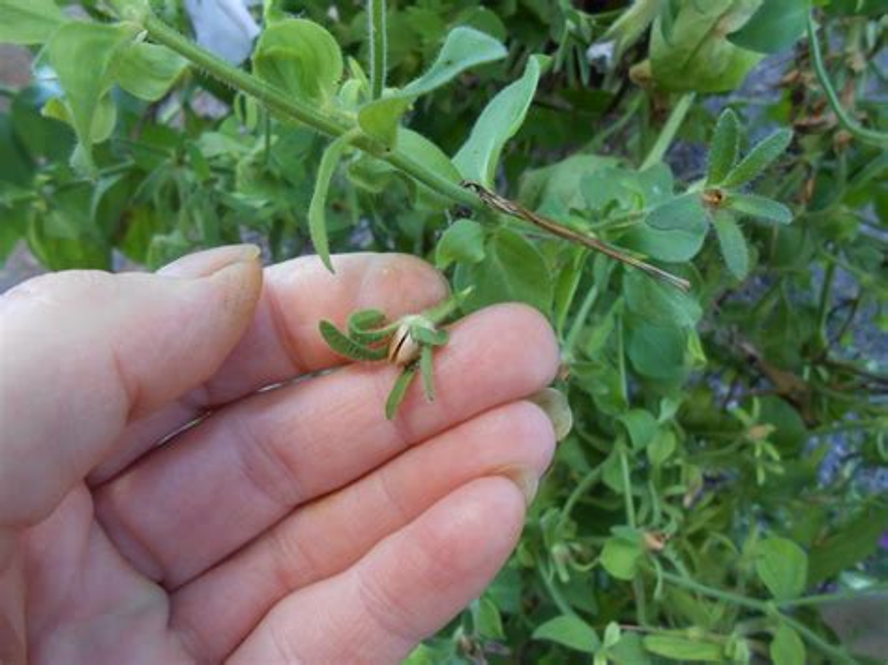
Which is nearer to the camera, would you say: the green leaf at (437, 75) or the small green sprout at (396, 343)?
the green leaf
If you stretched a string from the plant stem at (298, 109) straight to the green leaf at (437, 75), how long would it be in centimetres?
2.4 centimetres
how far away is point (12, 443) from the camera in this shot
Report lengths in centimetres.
29.1 centimetres
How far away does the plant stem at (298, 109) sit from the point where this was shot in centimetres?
25.9 centimetres
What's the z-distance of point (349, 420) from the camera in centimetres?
34.1 centimetres
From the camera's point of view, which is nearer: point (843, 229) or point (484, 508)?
point (484, 508)
